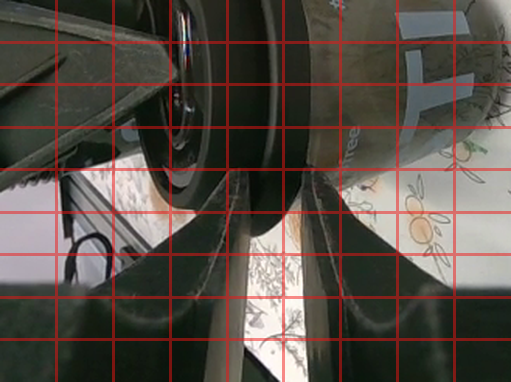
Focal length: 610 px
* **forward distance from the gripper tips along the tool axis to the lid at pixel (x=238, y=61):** 1.8 centimeters
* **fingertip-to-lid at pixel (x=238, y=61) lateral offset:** 0.9 centimeters to the left
